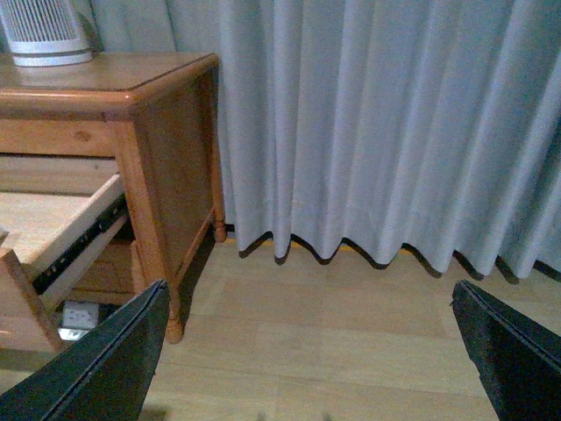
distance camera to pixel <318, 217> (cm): 90
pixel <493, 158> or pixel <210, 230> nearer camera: pixel <493, 158>
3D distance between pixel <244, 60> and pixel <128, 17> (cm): 28
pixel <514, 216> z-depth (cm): 83
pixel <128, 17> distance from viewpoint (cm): 74
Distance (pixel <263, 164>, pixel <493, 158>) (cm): 52
